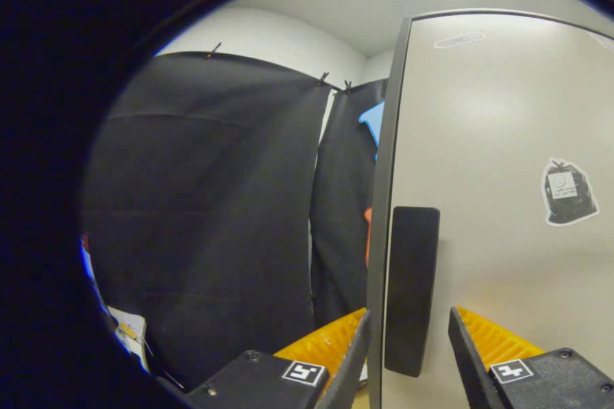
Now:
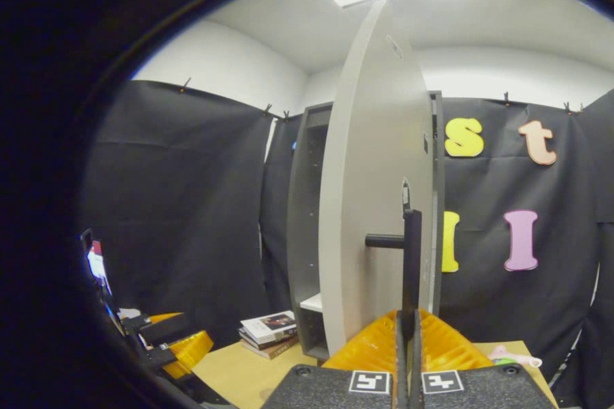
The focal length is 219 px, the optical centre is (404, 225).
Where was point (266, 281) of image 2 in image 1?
[314, 297]
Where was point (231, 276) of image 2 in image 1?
[268, 286]
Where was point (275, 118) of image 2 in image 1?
[333, 89]
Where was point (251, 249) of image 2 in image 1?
[297, 252]
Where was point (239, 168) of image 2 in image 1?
[284, 148]
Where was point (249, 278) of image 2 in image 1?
[293, 288]
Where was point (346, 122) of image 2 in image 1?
moved
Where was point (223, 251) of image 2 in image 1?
[258, 253]
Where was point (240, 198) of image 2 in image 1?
[284, 186]
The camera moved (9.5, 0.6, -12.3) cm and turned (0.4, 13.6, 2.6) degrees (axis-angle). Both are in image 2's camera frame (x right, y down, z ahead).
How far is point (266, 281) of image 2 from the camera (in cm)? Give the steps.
Match in image 1: (314, 297)
Lens distortion: too large to triangulate
Estimated depth ≈ 48.7 cm
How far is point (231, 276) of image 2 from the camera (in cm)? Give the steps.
Match in image 1: (268, 286)
Lens distortion: too large to triangulate
Estimated depth ≈ 39.8 cm
